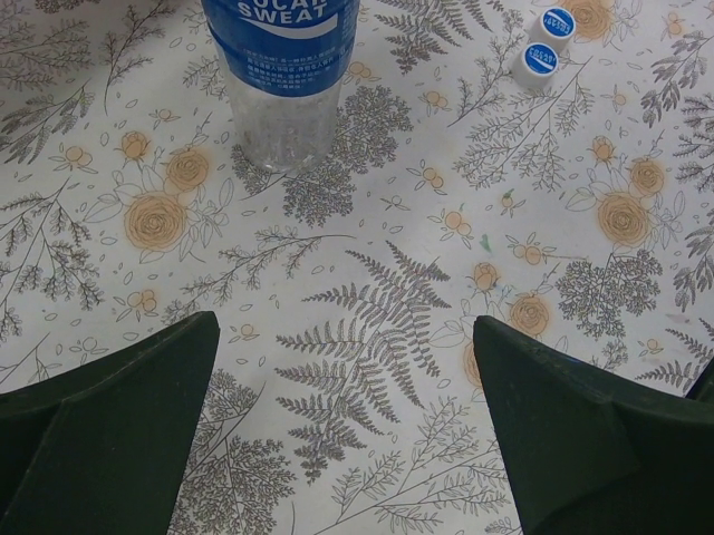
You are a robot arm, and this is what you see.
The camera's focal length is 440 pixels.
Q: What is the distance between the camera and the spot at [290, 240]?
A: 288 millimeters.
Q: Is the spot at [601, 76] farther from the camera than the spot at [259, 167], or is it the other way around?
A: The spot at [601, 76].
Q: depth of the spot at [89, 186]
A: 282 millimeters.
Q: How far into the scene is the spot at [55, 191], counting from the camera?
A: 279 millimeters.
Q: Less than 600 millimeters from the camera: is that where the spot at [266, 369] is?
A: Yes.
